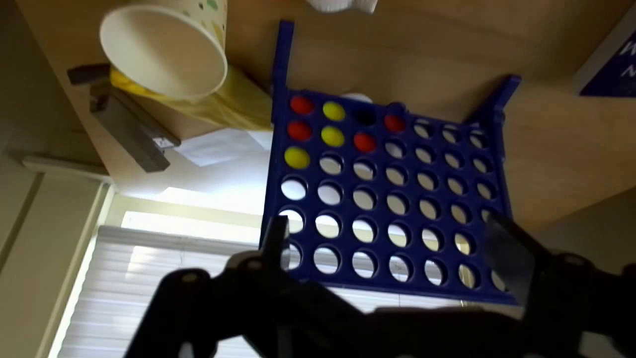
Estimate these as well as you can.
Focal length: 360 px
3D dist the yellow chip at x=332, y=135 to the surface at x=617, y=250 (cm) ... 66.7
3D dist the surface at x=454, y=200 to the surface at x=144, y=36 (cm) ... 30.6
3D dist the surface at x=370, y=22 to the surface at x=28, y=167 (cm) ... 80.6
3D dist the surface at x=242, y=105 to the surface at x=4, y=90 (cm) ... 76.8
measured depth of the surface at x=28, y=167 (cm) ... 78.0
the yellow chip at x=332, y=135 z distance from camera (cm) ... 36.8
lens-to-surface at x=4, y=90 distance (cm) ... 83.2
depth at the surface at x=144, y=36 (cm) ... 25.1
